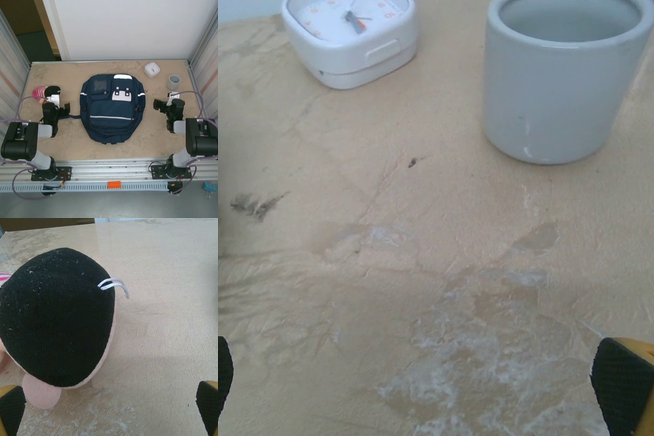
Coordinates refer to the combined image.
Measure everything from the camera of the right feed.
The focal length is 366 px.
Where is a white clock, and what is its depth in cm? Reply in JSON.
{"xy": [350, 37], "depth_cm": 25.0}
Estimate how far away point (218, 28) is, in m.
0.37
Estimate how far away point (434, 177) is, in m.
0.21
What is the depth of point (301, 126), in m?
0.26
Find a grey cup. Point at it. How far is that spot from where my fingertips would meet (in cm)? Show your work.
Where the fingertips would meet: at (415, 362), depth ≈ 9.4 cm
Grey cup: at (566, 79), depth ≈ 16.5 cm
Ahead = object depth - fingertip depth = 16.5 - 9.4 = 7.1 cm
Right of the fingertips ≈ 6.9 cm
Down from the fingertips ≈ -10.1 cm
Straight-line distance = √(ahead² + right² + down²) = √(7.1² + 6.9² + (-10.1)²) = 14.1 cm
